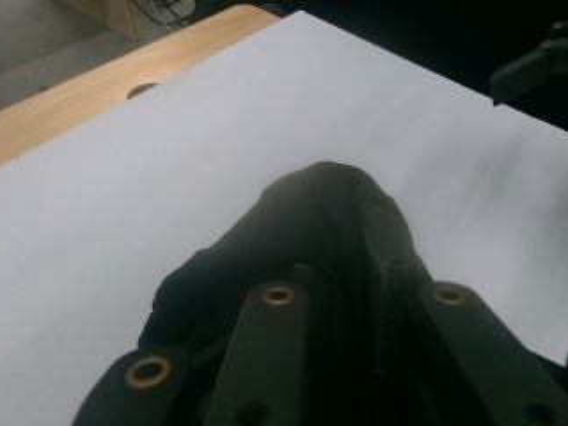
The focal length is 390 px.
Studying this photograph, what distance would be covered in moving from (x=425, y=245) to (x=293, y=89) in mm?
226

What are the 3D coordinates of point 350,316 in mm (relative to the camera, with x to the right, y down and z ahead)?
(15, 24, 87)

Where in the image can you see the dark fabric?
(316, 231)

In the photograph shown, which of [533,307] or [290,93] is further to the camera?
[290,93]

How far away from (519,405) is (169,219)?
289 mm

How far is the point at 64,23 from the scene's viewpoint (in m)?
1.61

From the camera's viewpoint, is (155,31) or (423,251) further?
(155,31)

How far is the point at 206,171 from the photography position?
343mm

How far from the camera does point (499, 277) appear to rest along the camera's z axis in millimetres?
295

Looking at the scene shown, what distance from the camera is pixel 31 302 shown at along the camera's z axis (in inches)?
10.26

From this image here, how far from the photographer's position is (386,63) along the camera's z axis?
1.559 ft

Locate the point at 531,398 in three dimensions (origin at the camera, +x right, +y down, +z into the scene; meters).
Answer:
(0.032, 0.024, 0.048)

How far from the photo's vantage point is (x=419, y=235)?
31.5 centimetres

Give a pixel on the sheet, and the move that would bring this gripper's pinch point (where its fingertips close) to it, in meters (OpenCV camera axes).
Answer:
[146, 178], offset (-0.131, -0.037, 0.219)

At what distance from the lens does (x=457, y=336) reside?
0.196 feet

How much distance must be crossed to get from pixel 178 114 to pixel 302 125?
0.12 m

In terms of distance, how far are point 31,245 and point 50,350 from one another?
8.4 cm

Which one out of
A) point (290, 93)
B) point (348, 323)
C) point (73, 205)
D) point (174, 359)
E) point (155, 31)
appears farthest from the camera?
point (155, 31)

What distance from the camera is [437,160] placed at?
37.3 cm
